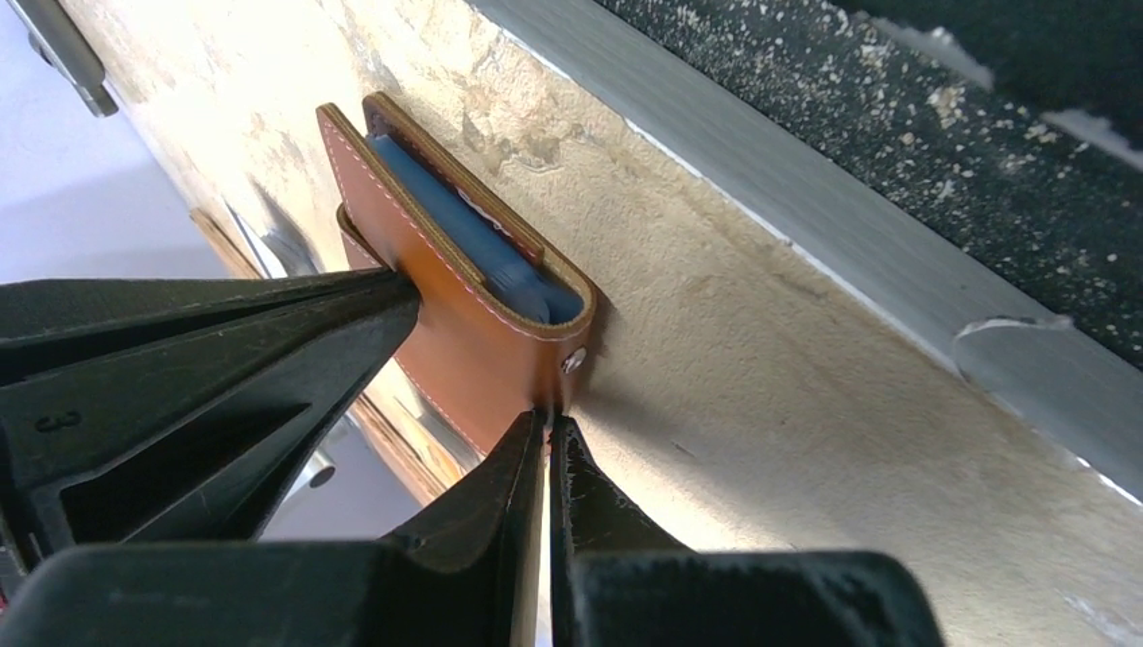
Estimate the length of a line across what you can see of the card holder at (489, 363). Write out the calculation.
True size ≈ 8.1 cm
Edges: (332, 165), (569, 402)
Size in pixels = √((569 − 332)² + (402 − 165)²) = 335 px
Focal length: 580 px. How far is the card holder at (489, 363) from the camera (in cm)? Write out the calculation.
Distance = focal length × true size / size in pixels = 580 × 8.1 / 335 = 14.0 cm
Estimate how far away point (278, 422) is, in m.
0.130
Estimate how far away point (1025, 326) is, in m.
0.068
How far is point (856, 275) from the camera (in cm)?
7.0
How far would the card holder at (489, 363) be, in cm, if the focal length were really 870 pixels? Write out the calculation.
Distance = focal length × true size / size in pixels = 870 × 8.1 / 335 = 21.0 cm
